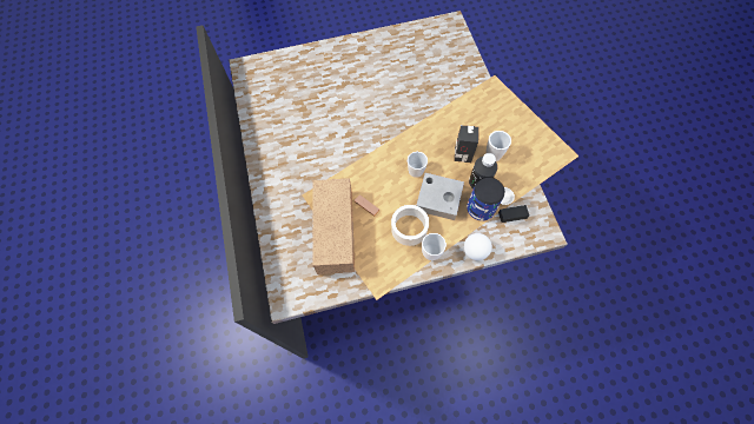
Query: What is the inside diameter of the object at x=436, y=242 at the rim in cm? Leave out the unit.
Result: 5.3
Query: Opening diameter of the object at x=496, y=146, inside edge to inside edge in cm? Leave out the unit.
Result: 5.2
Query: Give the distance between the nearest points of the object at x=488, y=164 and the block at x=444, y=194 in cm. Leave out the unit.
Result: 2.2
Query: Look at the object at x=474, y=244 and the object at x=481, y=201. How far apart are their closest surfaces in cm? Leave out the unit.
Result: 4.9
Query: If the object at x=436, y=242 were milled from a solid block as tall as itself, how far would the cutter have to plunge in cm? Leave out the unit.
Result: 5.9
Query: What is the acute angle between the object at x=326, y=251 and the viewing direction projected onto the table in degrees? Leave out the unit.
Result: 1
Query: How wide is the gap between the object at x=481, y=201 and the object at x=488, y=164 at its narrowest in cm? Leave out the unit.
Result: 1.2
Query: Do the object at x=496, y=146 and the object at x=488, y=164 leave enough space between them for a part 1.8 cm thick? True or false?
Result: True
